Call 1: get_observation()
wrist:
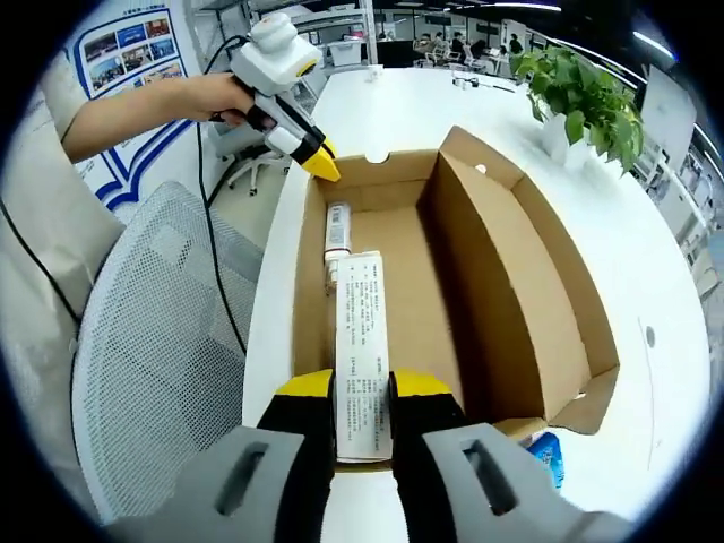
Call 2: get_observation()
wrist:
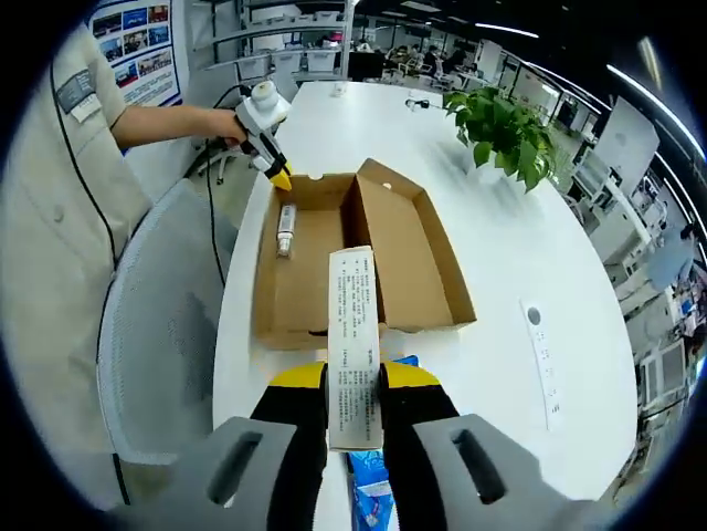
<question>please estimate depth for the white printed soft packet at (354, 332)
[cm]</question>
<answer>Depth: 11.9 centimetres.</answer>
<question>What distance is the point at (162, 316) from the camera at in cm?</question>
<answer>I'd estimate 26.1 centimetres.</answer>
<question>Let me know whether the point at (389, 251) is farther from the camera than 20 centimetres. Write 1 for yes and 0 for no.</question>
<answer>1</answer>
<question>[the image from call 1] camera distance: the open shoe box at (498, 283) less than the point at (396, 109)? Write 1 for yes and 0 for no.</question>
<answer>1</answer>
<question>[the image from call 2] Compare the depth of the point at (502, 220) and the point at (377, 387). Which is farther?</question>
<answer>The farther one is the point at (502, 220).</answer>
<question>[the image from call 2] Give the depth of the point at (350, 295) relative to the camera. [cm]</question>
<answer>The camera is 13.0 centimetres from the point at (350, 295).</answer>
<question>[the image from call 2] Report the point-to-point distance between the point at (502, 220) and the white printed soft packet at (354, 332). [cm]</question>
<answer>It comes to 58.7 centimetres.</answer>
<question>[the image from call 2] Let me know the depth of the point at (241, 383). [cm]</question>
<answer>27.6 centimetres.</answer>
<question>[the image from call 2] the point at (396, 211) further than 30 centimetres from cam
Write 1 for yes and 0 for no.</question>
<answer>1</answer>
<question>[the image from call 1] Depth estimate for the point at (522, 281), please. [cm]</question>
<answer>About 15.8 centimetres.</answer>
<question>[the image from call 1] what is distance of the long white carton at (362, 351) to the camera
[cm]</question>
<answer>Close to 11.5 centimetres.</answer>
